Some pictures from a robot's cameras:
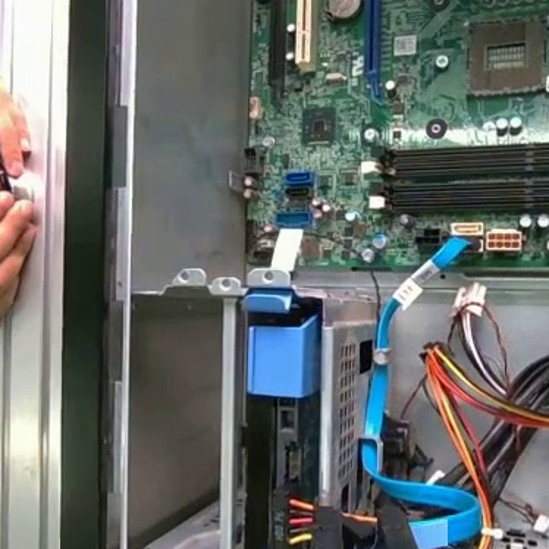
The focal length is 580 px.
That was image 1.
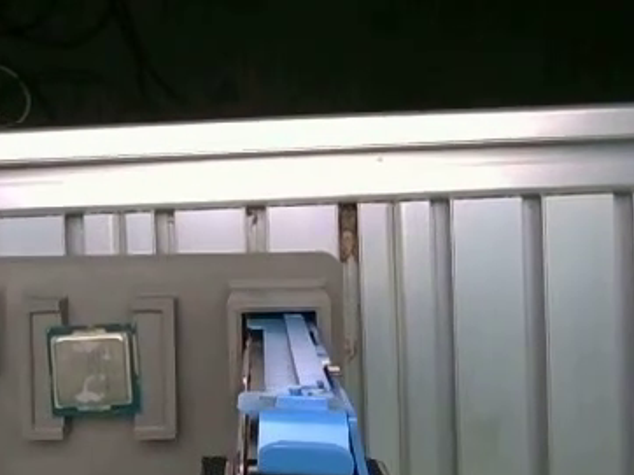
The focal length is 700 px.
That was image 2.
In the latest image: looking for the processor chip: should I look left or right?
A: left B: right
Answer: A
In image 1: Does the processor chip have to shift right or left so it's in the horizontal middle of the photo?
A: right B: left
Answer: B
